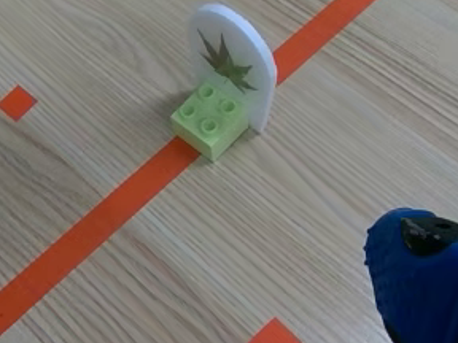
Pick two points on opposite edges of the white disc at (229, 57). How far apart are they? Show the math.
True size ≈ 5.6 cm
Opposite edges: (190, 26), (273, 93)
Apparent size = √((273 - 190)² + (93 - 26)²) = 107 px
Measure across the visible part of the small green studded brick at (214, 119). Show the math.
True size ≈ 3.6 cm
Opposite edges: (190, 95), (234, 139)
Apparent size = √((234 - 190)² + (139 - 95)²) = 62 px
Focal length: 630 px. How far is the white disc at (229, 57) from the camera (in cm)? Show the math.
Depth = focal length × true size / apparent size = 630 × 5.6 / 107 = 33.0 cm
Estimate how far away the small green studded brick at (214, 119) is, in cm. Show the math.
Depth = focal length × true size / apparent size = 630 × 3.6 / 62 = 36.6 cm
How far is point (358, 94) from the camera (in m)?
0.378
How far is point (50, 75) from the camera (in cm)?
40.1
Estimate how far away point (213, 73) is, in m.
0.349
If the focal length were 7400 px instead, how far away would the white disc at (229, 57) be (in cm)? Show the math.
Depth = focal length × true size / apparent size = 7400 × 5.6 / 107 = 387.3 cm
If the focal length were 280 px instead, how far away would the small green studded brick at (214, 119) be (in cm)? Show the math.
Depth = focal length × true size / apparent size = 280 × 3.6 / 62 = 16.3 cm
